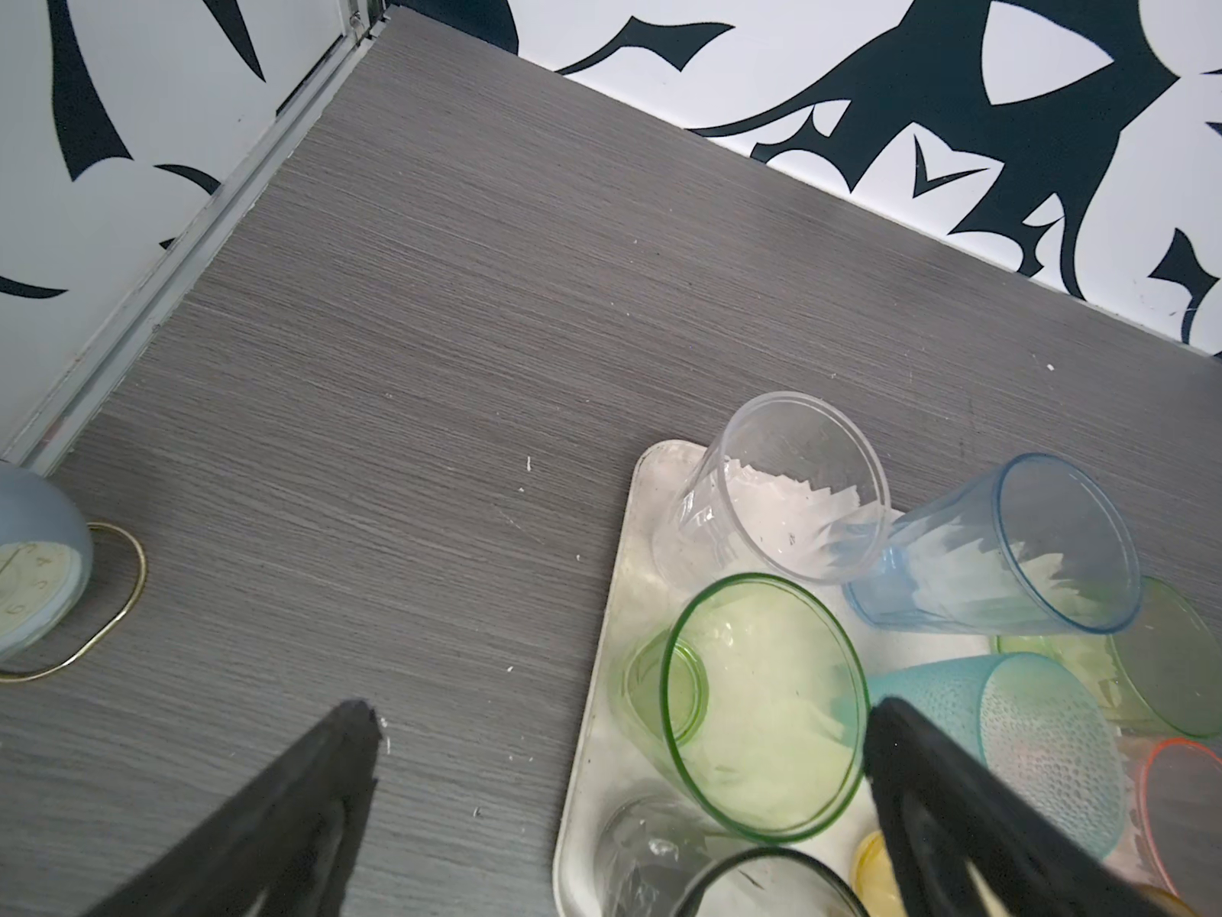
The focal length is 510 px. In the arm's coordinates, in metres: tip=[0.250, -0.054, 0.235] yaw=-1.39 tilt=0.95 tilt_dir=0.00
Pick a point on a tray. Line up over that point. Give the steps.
Tray: at (611, 775)
Going straight down, the gripper lands at: (514, 719)
Gap right in the picture ≈ 0.055 m
Gap up in the picture ≈ -0.026 m
Picture right, in the arm's axes = (cos(yaw), sin(yaw)) = (cos(-1.39), sin(-1.39)) = (0.180, -0.984)
Picture up, in the arm's axes = (-sin(yaw), cos(yaw)) = (0.984, 0.180)
Move = gap right × picture right + gap up × picture up = 0.055 × (0.180, -0.984) + (-0.026) × (0.984, 0.180) = (-0.016, -0.059) m
Goal = tip + move = (0.250, -0.054) + (-0.016, -0.059) = (0.234, -0.113) m
Length of the move = √((-0.016)² + (-0.059)²) = 0.061 m
Lined up before moving (within 0.02 m)? 0.061 ≥ 0.02, so no
